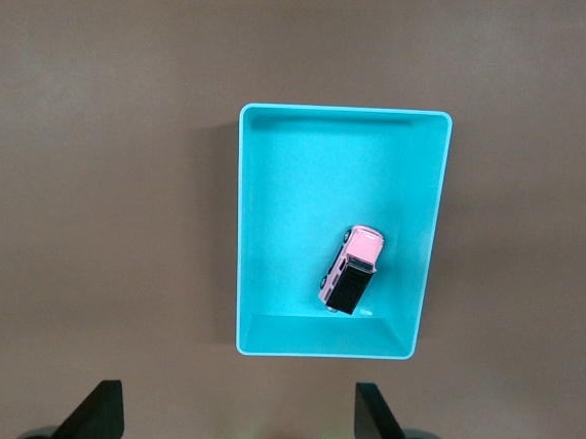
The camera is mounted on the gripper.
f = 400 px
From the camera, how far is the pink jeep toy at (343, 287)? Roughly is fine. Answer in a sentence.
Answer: From where the picture was taken, the pink jeep toy at (343, 287) is about 56 cm away.
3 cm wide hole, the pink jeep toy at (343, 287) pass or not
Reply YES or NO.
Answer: NO
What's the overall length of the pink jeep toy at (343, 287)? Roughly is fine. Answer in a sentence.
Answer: The actual length of the pink jeep toy at (343, 287) is close to 13 cm.
